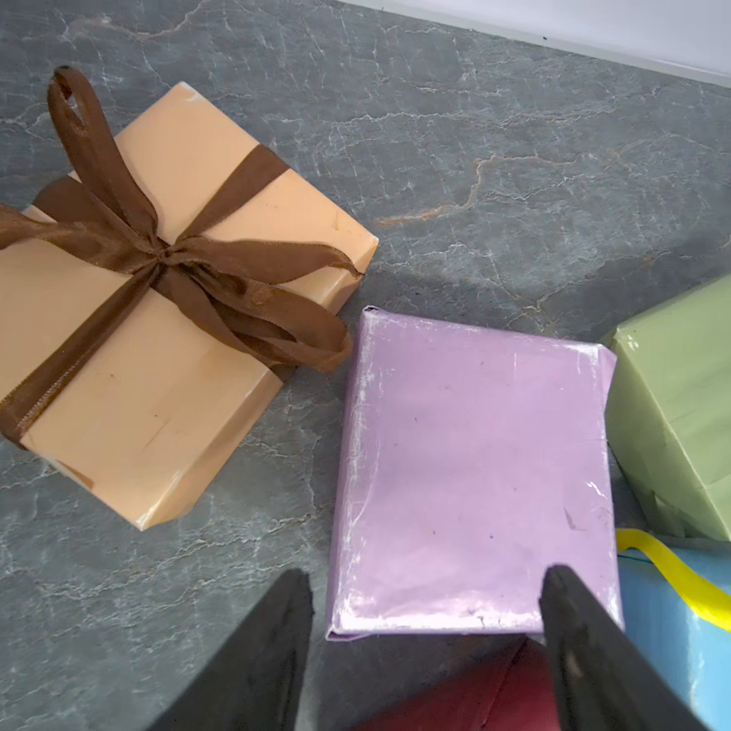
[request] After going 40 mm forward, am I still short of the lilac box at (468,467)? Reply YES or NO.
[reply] YES.
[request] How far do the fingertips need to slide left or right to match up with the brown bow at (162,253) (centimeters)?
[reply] 11.5 cm to the left.
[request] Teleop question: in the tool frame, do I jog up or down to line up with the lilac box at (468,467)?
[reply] Down.
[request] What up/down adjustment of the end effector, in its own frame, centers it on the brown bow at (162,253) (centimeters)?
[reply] 4.4 cm up.
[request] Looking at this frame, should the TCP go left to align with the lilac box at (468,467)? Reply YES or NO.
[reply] NO.
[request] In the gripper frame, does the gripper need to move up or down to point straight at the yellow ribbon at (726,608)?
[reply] Down.
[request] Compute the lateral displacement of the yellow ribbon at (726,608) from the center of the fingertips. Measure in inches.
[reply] 5.8 in to the right.
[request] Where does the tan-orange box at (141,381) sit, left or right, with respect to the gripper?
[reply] Left.
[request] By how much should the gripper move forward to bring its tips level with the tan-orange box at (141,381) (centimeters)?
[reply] 9.5 cm.
